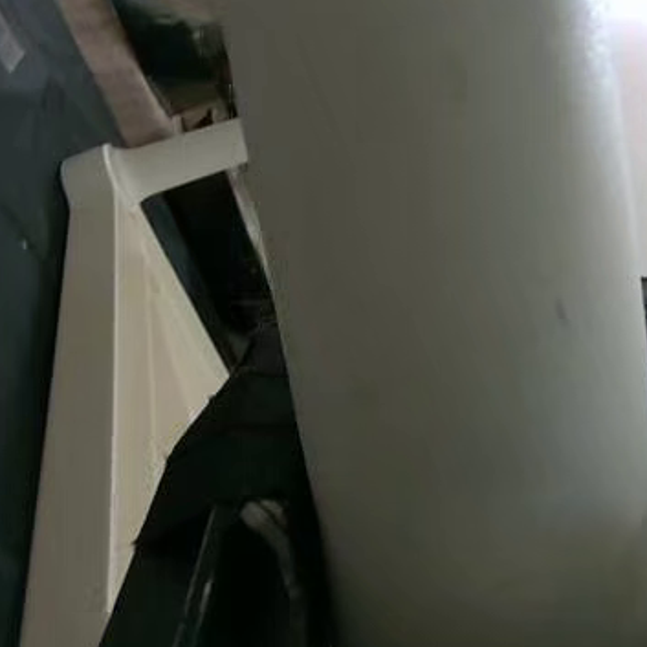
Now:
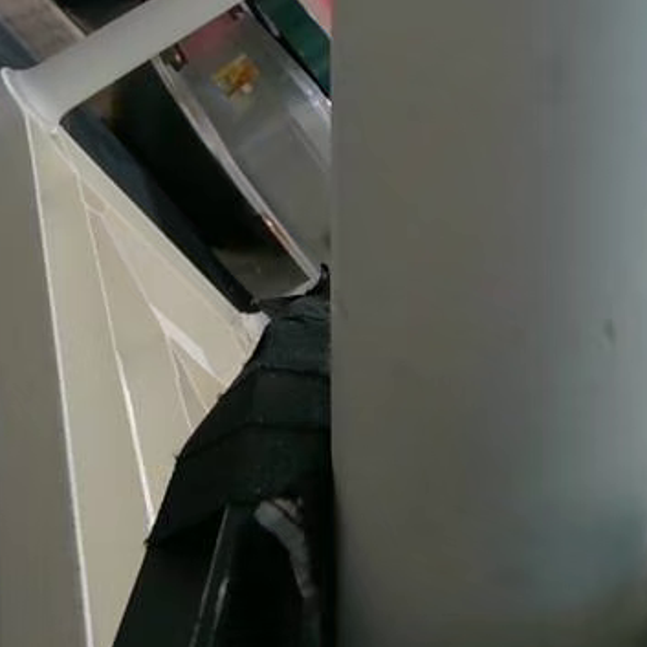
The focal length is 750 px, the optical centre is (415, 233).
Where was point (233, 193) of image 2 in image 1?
[263, 286]
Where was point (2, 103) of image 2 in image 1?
[98, 176]
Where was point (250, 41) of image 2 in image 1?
hidden
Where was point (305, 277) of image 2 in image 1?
hidden
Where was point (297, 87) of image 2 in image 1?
hidden
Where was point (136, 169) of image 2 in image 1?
[181, 245]
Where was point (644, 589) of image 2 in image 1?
on the gripper
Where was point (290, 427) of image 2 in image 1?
on the gripper
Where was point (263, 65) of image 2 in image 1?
hidden
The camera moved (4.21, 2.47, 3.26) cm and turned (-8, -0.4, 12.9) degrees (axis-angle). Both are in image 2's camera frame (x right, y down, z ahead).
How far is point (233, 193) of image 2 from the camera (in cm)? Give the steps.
In image 1: (263, 286)
Lens distortion: small
Corrected for the turn = (263, 286) rotated by (8, 0.4, -12.9) degrees = (273, 214)
Shift in x = 273 - 233 = 40 px
Pixels from centre = 273 - 415 = -142 px
Depth = (focal length * move right - pixels from centre * move ahead) / shift = (750 * 4.21 - (-142) * 3.26) / 40 = (3157.5 - (-462.92)) / 40 = 3620.42 / 40 = 90.5 cm
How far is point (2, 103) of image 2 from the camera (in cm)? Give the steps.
In image 1: (98, 176)
Lens distortion: small
Corrected for the turn = (98, 176) rotated by (8, 0.4, -12.9) degrees = (83, 143)
Shift in x = 83 - 2 = 81 px
Pixels from centre = 83 - 415 = -332 px
Depth = (focal length * move right - pixels from centre * move ahead) / shift = (750 * 4.21 - (-332) * 3.26) / 81 = (3157.5 - (-1082.32)) / 81 = 4239.82 / 81 = 52.3 cm
